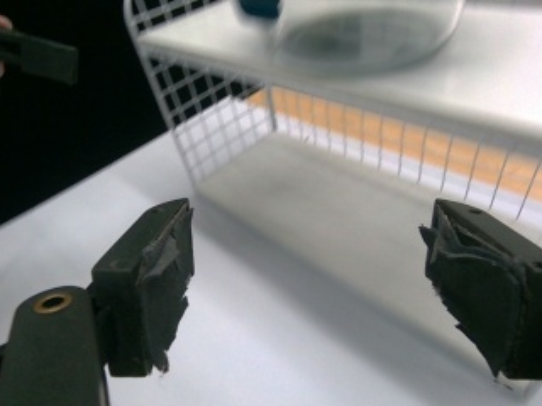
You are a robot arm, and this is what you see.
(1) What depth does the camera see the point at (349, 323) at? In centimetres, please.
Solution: I'd estimate 31.8 cm.
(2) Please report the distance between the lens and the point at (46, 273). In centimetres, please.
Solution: Maybe 42.7 cm.
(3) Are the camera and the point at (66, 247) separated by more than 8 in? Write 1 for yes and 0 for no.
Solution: 1
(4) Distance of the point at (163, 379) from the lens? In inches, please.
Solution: Somewhere near 12.3 in.
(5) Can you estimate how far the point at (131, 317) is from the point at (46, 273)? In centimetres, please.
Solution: About 42.9 cm.
